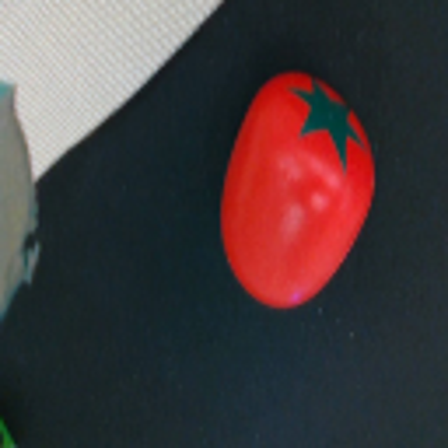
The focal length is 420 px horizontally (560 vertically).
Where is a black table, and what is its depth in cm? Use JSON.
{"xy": [124, 334], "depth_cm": 19.0}
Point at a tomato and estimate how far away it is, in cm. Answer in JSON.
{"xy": [295, 183], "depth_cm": 13.3}
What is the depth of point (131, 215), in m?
0.163
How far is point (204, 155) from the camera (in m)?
0.153
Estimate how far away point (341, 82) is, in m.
0.141
